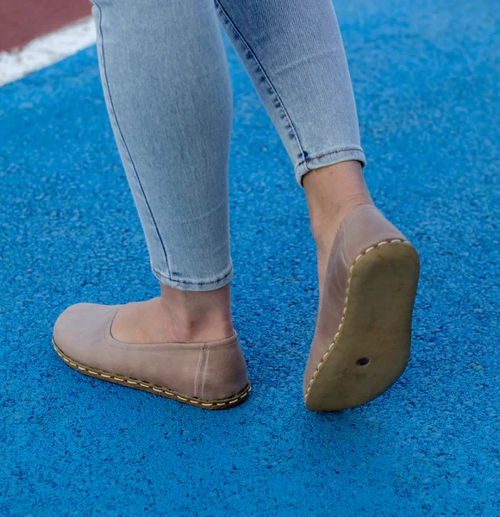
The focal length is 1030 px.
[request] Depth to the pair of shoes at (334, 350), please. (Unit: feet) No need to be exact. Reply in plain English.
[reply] The pair of shoes at (334, 350) lies at roughly 4 feet from the camera.
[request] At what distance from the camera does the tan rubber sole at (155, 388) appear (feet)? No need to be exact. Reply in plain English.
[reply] Along the camera's viewing axis, the tan rubber sole at (155, 388) is 4 feet out.
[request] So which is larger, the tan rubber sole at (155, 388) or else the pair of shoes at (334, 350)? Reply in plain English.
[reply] For the tan rubber sole at (155, 388) versus the pair of shoes at (334, 350), the larger object is the pair of shoes.
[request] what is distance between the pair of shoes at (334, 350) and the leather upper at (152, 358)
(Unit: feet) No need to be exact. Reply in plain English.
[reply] Measured in 3D, the distance from the pair of shoes at (334, 350) to the leather upper at (152, 358) is 1 foot.
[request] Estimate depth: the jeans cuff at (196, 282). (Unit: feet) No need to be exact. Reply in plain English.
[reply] The estimated depth of the jeans cuff at (196, 282) from the camera is 4 feet.
